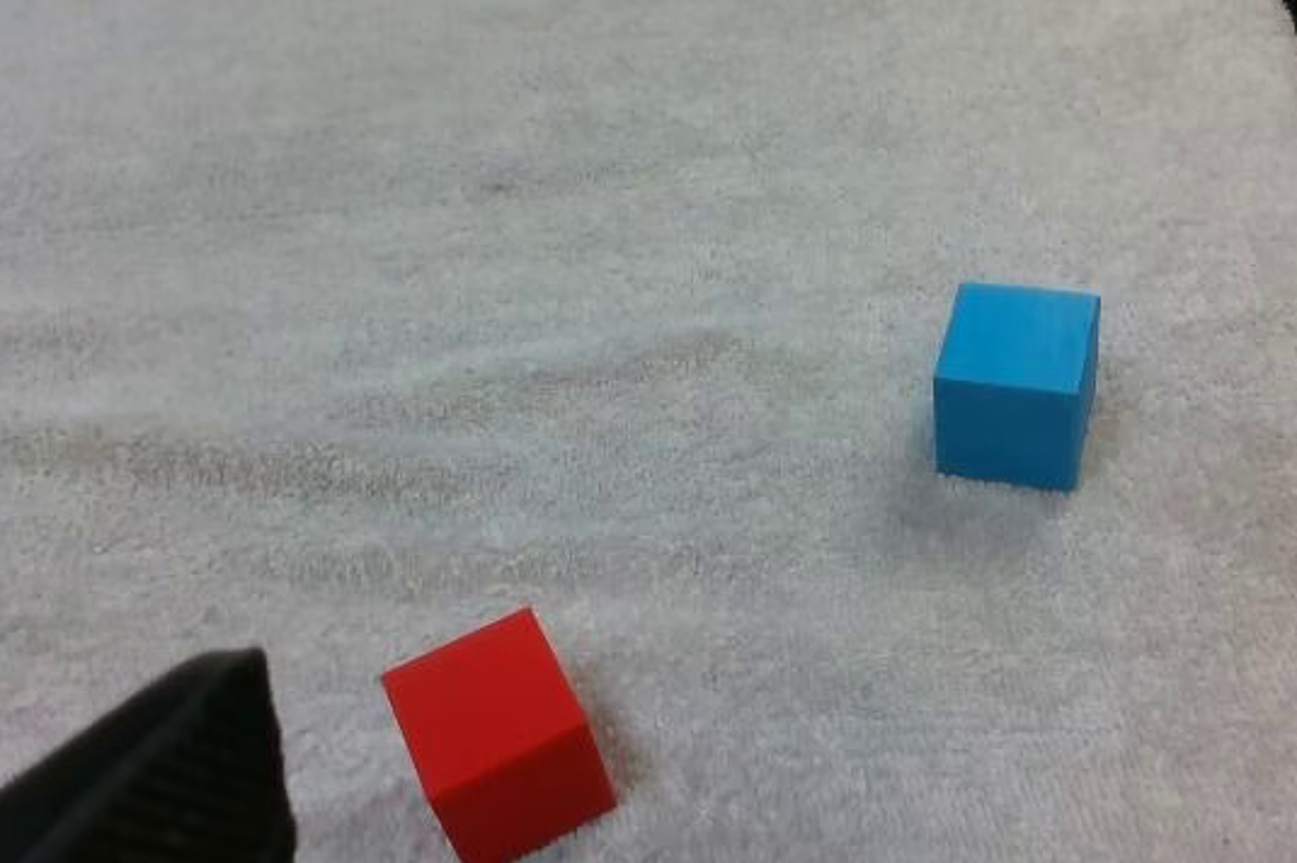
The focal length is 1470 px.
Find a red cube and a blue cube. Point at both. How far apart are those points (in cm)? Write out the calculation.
Red cube: at (510, 769), depth ~ 33.3 cm
Blue cube: at (1016, 357), depth ~ 39.7 cm
Offset in the image plane ~ 15.9 cm
Depth offset = 39.7 - 33.3 = 6.4 cm
Total distance = sqrt(offset in the image plane**2 + depth offset**2) = sqrt(15.9**2 + 6.4**2) = 17.1 cm
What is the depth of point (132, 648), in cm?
41.3
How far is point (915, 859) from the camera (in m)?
0.343
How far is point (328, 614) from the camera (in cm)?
41.4
